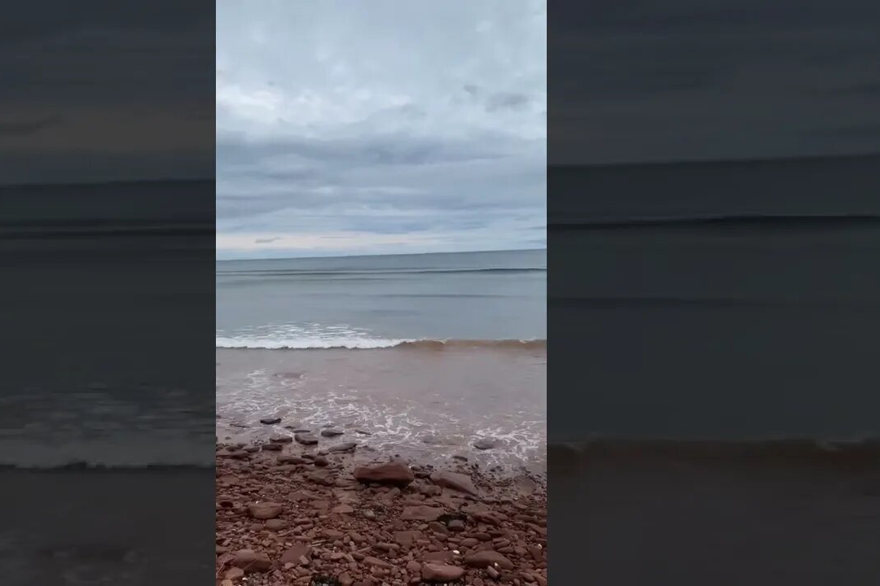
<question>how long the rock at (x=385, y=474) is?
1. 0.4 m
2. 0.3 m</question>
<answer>1</answer>
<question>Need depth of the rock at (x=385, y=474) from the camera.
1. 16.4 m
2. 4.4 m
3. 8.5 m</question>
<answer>2</answer>
